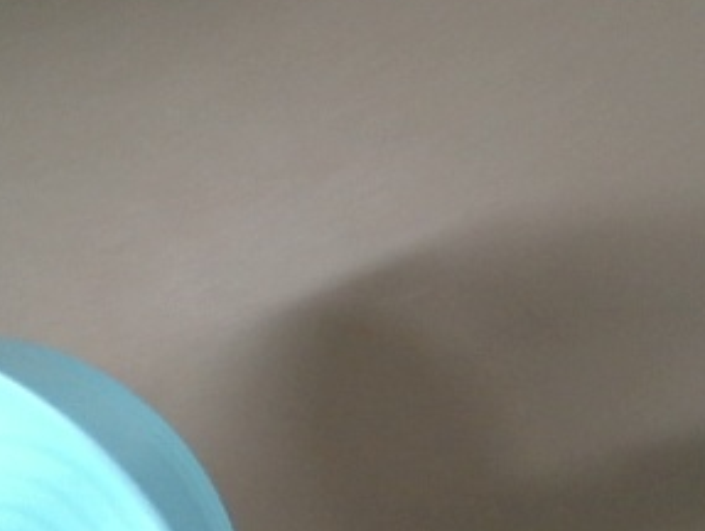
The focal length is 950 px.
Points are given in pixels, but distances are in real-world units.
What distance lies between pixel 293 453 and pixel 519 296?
3.33 inches

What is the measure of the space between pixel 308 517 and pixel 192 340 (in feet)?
0.218

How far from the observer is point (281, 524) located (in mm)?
295

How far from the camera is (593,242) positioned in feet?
0.884

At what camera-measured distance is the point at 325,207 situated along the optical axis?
0.287 m

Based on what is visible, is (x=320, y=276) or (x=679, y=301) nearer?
(x=679, y=301)

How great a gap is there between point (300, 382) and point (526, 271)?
0.248 feet

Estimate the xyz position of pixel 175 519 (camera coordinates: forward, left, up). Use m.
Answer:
(0.139, 0.026, -0.038)

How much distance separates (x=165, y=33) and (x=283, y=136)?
50mm

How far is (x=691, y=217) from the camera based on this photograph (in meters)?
0.263

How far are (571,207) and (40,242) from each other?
16.9 centimetres

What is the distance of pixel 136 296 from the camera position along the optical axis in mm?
303

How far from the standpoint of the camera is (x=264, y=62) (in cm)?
29.0

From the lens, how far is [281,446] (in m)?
0.294

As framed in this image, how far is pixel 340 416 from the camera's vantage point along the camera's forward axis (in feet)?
0.948

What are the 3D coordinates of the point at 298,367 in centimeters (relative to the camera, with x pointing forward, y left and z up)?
(29.1, 1.7, -3.2)

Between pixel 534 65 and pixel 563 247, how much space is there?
5.1 centimetres

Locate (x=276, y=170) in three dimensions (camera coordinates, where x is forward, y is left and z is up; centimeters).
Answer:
(29.0, 2.3, 2.8)

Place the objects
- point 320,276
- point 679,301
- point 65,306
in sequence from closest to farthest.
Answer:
point 679,301 < point 320,276 < point 65,306

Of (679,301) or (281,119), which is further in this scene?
(281,119)

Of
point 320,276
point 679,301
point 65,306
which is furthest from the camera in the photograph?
point 65,306

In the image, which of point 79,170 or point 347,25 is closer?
point 347,25

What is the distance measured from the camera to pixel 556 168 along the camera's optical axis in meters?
0.271
